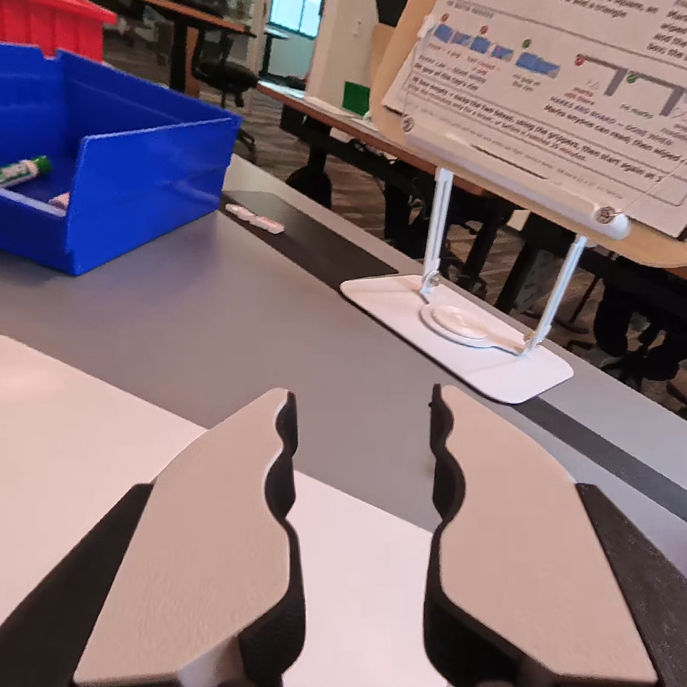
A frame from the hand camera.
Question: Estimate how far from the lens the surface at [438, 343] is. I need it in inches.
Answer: 18.9 in

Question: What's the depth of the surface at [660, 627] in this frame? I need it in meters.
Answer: 0.060 m

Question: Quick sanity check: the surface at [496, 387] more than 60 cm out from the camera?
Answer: no

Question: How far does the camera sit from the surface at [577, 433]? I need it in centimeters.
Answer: 41.1 cm

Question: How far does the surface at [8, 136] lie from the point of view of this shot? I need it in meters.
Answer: 0.570 m

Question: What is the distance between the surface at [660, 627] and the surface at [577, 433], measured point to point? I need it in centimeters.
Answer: 38.7 cm

